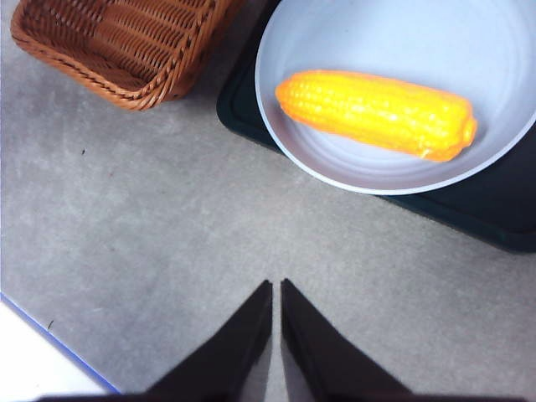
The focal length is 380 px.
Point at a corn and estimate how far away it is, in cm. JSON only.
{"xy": [378, 113], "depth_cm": 24.1}
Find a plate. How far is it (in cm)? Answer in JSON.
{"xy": [402, 33], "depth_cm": 29.0}
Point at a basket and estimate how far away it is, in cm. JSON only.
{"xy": [126, 47], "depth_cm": 35.7}
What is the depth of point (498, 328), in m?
0.23
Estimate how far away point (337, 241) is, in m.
0.28
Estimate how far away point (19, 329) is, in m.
0.34
